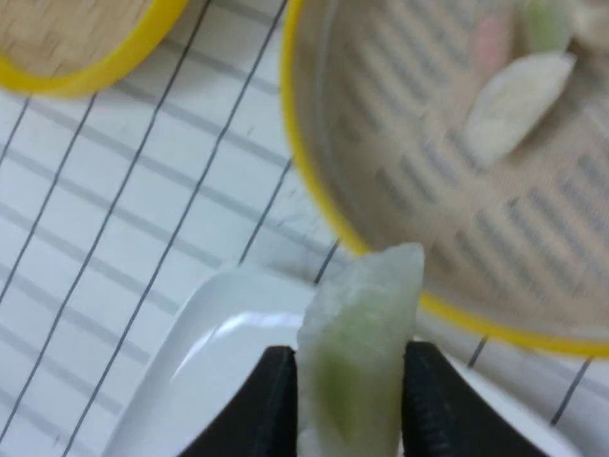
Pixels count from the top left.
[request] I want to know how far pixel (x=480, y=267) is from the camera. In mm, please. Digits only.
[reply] 275
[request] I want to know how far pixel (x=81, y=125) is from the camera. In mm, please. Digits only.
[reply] 354
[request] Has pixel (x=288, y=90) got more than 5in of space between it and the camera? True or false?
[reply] True
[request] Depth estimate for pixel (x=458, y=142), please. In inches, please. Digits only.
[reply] 10.9
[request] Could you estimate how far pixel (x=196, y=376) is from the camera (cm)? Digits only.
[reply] 33.6
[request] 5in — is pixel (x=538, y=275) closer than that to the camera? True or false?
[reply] False
